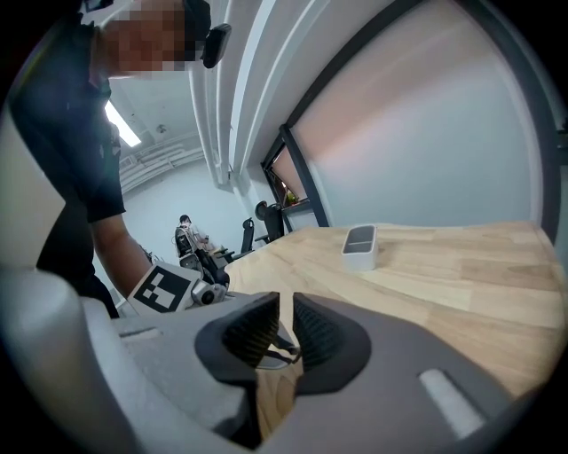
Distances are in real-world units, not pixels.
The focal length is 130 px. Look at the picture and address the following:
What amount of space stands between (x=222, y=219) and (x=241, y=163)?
1253 millimetres

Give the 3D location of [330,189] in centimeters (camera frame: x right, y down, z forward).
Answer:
(44.5, -36.1, 122.8)

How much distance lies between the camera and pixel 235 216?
2.848 m

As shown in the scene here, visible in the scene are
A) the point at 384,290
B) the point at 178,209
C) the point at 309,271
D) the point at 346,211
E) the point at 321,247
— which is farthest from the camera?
the point at 178,209

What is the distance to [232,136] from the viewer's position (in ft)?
4.944

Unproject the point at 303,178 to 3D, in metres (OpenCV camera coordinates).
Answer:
(0.197, -0.512, 1.370)

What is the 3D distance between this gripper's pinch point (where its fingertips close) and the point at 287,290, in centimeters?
34.3

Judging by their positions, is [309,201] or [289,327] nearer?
[289,327]

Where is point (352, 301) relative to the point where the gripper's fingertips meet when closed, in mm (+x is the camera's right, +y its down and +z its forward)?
(163, 119, 156)

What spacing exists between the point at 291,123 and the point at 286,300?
5.007ft

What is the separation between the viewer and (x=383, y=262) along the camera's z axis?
332 mm

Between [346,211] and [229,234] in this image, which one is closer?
[346,211]

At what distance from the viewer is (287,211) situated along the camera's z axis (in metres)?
2.156

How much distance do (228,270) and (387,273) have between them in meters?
0.893

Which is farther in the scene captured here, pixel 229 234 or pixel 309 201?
pixel 229 234

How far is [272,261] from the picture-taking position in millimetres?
722

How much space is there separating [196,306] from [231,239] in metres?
2.881

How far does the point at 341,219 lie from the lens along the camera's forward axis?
4.198 feet

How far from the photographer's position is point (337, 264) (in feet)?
1.423

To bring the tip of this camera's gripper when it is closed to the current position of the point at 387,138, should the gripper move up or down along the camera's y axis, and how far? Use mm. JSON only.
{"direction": "up", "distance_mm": 587}

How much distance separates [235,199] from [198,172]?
1075mm

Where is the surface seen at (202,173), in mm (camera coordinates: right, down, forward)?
(-1828, -1195, 2603)

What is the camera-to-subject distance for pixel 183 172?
243.4 cm

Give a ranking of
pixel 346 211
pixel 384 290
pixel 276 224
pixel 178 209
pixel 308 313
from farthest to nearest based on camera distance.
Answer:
1. pixel 178 209
2. pixel 276 224
3. pixel 346 211
4. pixel 384 290
5. pixel 308 313

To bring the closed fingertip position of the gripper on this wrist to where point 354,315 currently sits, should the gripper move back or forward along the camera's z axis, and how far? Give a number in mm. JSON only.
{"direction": "back", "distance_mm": 42}

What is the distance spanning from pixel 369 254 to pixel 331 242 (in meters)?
0.316

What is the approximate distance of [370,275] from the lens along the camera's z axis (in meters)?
0.313
